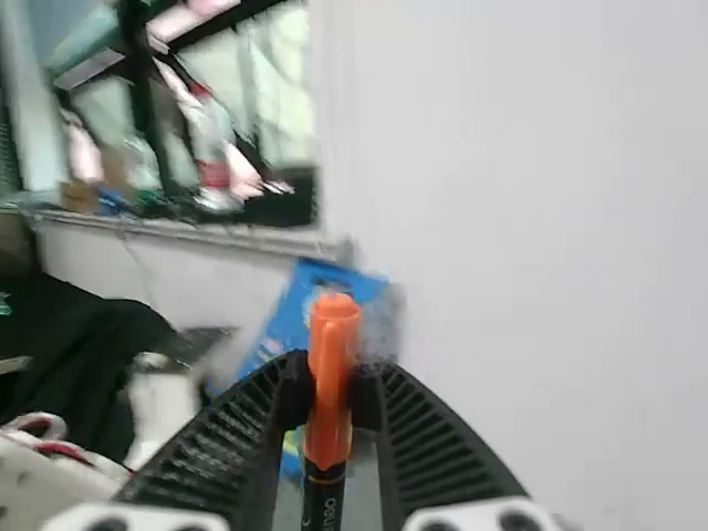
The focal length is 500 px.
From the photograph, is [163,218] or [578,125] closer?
[578,125]

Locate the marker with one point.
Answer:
(333, 333)

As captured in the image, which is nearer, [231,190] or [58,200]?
[231,190]

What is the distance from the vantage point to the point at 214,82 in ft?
3.505

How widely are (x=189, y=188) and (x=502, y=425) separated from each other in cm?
102.1

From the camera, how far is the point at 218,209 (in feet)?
3.305

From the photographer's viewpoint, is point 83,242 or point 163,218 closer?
point 163,218

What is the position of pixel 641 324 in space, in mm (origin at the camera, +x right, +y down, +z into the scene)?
(249, 53, 452)

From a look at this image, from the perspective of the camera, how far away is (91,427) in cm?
82.5

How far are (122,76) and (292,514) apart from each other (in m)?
1.349

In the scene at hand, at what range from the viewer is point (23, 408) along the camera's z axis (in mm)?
985

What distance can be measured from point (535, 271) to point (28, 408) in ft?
3.238

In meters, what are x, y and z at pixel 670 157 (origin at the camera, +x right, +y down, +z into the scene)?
(0.257, -0.091, 0.420)

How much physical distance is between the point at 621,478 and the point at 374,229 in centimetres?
40.0

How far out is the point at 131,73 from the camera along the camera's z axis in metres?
1.378

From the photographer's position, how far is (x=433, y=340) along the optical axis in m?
0.630

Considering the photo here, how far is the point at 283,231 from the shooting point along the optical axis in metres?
0.820

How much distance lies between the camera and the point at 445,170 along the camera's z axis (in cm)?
58.6
